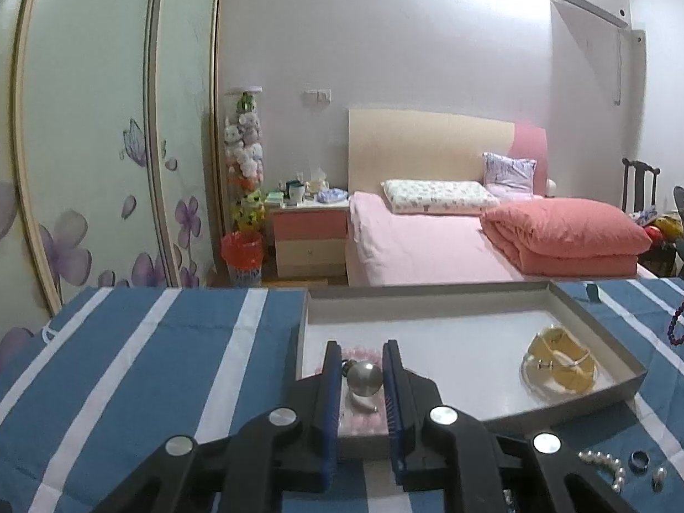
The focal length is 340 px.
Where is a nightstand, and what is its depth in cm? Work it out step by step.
Location: (309, 231)
Endpoints: (308, 200), (310, 276)
Apparent size = sqrt((310 - 308)**2 + (276 - 200)**2) = 76 px
Actual size ~ 47.0 cm
Distance from the camera = focal length * actual size / apparent size = 340 * 47.0 / 76 = 210.3 cm
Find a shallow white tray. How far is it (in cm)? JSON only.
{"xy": [466, 338], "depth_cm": 35.6}
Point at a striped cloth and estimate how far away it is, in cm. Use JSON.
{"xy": [135, 368], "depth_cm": 28.2}
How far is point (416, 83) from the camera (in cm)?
199.7
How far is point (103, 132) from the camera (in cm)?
84.7
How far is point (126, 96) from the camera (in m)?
0.948
